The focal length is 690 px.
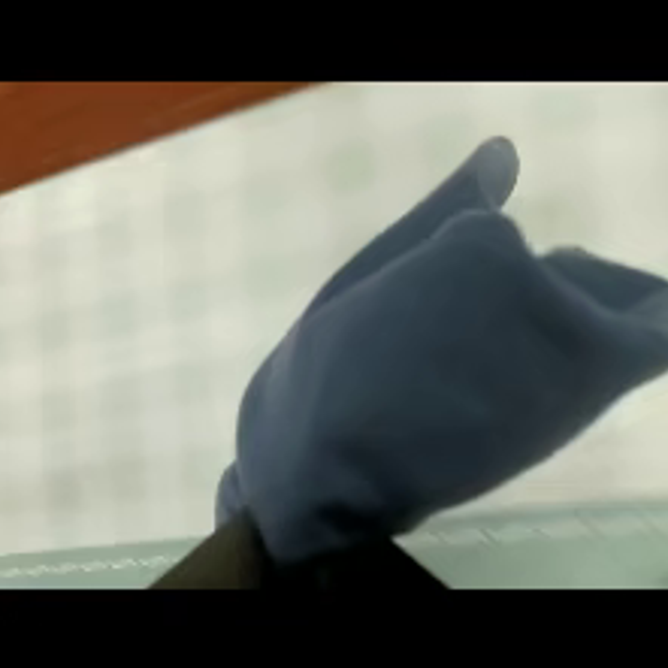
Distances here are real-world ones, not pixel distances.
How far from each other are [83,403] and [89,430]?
0.027 metres

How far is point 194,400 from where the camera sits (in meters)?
0.617

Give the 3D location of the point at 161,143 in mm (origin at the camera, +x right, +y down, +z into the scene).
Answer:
(-159, -176, 642)

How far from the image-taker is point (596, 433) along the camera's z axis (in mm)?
498

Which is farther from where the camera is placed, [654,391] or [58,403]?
[58,403]

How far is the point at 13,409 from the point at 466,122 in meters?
0.513

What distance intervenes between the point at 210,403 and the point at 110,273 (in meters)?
0.162

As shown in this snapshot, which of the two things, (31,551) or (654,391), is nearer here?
(654,391)

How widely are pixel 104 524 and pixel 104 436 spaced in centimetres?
8.3

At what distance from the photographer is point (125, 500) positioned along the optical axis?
2.076 feet

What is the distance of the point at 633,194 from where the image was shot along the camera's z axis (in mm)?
496

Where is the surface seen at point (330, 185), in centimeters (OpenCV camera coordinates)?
(-0.3, -12.1, 57.7)

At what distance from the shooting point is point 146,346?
63.3 centimetres

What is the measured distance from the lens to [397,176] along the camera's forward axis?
558mm

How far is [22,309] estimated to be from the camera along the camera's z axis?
0.688 m

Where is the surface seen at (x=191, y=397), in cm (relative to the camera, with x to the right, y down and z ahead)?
(-12.9, 5.7, 61.9)

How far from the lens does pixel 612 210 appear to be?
19.70 inches

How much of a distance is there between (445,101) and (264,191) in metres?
0.163

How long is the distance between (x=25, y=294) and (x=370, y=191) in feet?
1.212

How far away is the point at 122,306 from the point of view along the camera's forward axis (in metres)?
0.644

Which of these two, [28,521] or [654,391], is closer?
[654,391]
